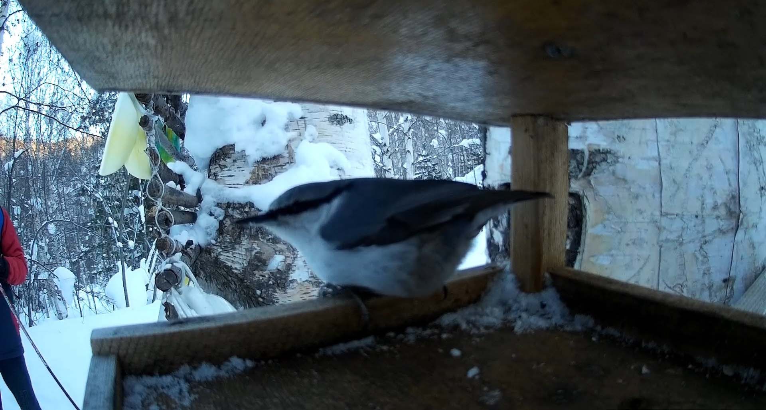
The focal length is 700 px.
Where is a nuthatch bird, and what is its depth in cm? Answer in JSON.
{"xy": [384, 230], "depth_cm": 28.6}
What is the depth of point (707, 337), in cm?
26.6
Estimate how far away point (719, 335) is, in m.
0.262
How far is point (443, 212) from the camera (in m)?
0.289
